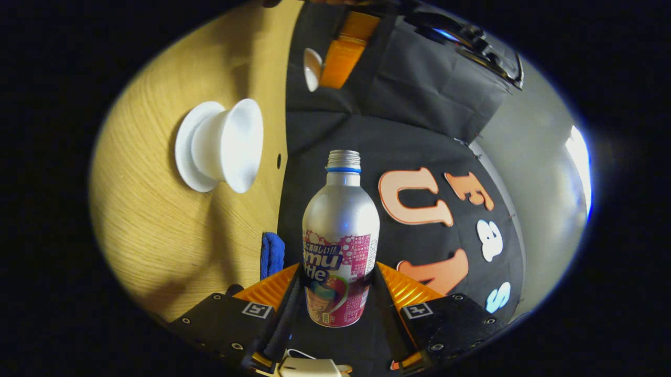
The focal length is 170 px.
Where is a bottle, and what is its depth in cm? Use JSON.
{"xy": [341, 218], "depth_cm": 10.4}
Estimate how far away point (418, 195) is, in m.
0.595
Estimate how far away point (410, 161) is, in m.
0.694
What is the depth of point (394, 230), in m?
0.500
